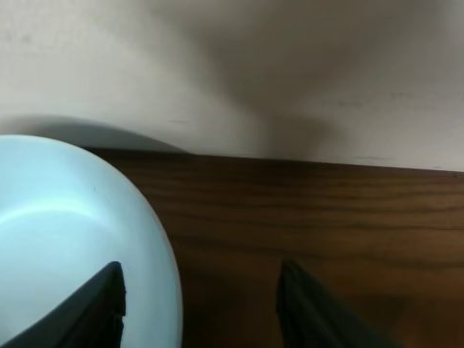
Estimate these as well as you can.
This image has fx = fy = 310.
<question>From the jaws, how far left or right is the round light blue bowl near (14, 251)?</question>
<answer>Left: 8.2 cm.</answer>
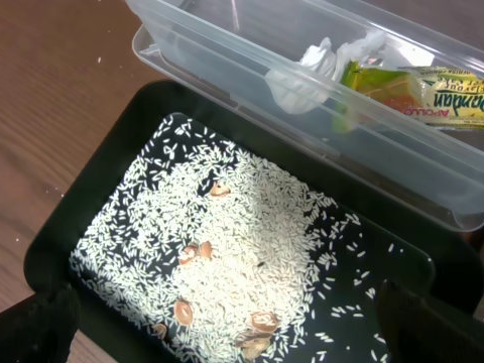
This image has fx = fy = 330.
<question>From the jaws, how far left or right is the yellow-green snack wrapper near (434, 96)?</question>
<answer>Right: 16.1 cm.</answer>
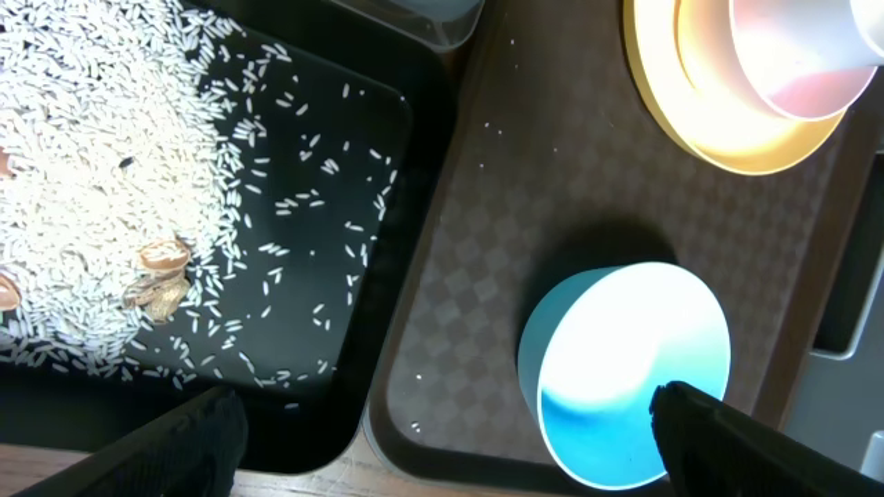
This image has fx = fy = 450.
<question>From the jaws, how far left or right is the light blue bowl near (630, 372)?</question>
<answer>Right: 11.5 cm.</answer>
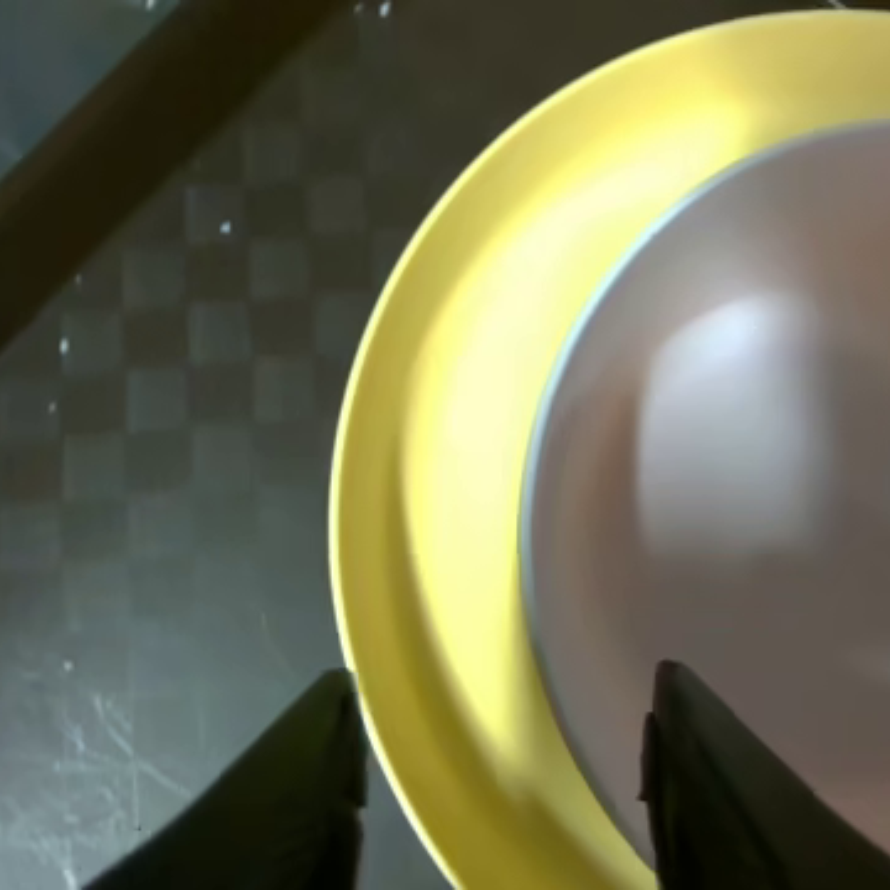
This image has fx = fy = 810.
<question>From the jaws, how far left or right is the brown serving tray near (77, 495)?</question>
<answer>Left: 7.9 cm.</answer>
